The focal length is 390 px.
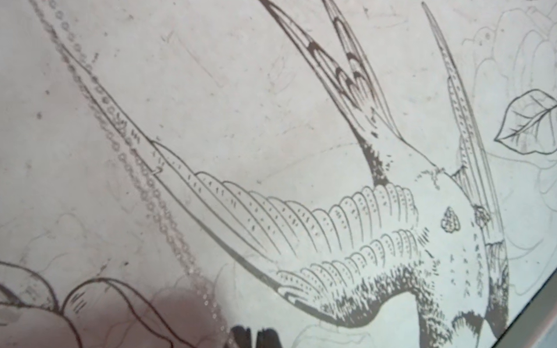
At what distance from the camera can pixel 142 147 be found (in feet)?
0.36

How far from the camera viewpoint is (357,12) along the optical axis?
0.453ft

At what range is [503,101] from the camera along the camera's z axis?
162 millimetres

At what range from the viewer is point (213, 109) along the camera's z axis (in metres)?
0.12

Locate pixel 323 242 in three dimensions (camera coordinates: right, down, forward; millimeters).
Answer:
(14, 20, 129)

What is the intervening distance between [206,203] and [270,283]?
0.097ft

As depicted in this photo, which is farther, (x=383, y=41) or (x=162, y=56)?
(x=383, y=41)

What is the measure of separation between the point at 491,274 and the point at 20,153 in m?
0.16

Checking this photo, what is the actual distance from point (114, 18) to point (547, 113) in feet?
0.57

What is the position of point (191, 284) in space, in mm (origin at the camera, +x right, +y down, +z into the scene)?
(-25, 28, 113)

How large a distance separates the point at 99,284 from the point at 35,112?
46mm

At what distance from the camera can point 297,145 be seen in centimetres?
12.7

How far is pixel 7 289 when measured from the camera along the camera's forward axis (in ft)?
0.31

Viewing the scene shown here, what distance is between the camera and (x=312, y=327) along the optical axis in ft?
0.41

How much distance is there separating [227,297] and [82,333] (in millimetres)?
38

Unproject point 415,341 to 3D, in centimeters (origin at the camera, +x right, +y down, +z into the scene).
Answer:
(4.5, 5.1, 14.0)

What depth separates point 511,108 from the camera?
0.536ft

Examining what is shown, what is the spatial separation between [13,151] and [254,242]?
69 millimetres

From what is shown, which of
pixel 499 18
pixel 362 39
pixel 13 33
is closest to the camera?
pixel 13 33

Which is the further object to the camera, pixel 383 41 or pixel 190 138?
pixel 383 41

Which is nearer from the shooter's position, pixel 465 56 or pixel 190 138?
pixel 190 138

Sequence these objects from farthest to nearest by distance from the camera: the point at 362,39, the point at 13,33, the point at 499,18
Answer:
1. the point at 499,18
2. the point at 362,39
3. the point at 13,33

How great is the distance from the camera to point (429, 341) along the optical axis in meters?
0.14
